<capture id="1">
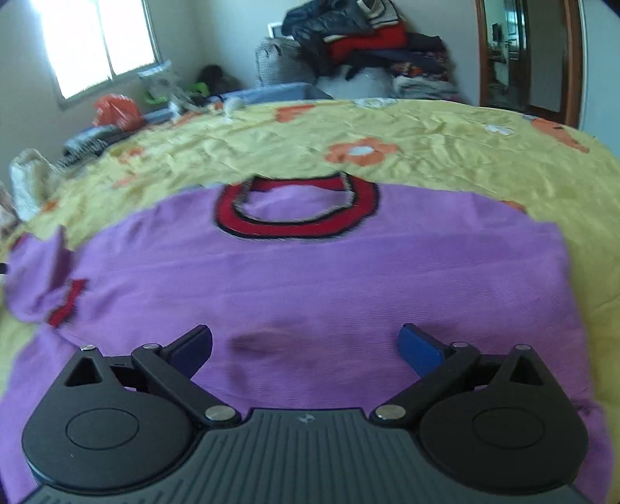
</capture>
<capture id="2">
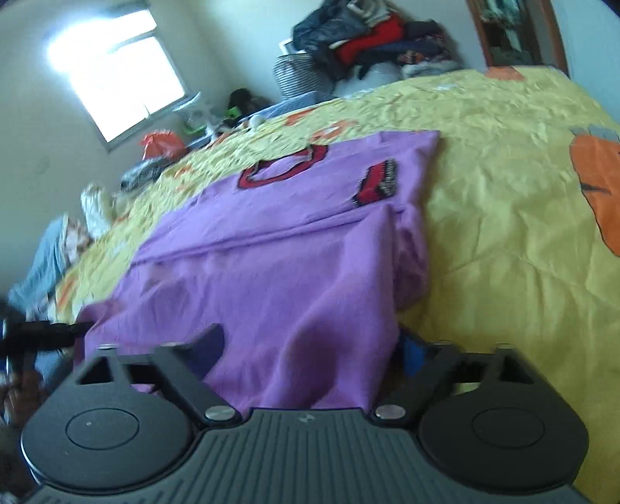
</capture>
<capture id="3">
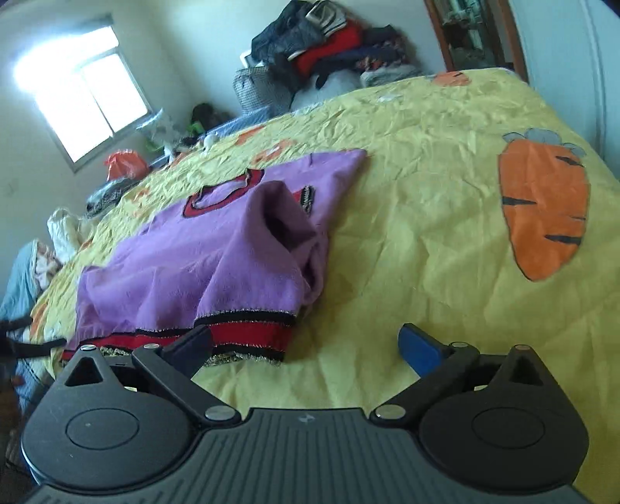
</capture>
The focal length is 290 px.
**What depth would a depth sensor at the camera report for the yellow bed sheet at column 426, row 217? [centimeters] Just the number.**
20.9

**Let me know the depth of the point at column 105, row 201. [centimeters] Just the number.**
119.3

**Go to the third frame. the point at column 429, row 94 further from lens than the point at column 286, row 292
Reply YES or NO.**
YES

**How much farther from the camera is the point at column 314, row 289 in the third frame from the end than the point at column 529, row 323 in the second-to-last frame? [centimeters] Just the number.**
7.6

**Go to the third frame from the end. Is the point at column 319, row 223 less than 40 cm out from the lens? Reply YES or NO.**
YES

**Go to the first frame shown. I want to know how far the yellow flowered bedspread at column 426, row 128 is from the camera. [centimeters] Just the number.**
40.3

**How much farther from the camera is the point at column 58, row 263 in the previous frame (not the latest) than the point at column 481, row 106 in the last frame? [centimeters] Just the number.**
52.5

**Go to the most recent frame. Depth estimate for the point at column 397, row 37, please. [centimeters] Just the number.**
162.3

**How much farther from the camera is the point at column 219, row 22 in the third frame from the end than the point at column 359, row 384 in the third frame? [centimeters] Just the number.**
192.8

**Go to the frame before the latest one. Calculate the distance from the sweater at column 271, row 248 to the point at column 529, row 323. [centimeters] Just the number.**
22.2

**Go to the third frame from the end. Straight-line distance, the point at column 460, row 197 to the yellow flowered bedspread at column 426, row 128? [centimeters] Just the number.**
23.7

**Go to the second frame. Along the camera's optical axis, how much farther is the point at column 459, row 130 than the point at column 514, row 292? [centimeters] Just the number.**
17.2

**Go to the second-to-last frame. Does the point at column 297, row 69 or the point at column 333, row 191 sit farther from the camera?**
point at column 297, row 69

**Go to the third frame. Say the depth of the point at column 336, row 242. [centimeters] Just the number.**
23.4

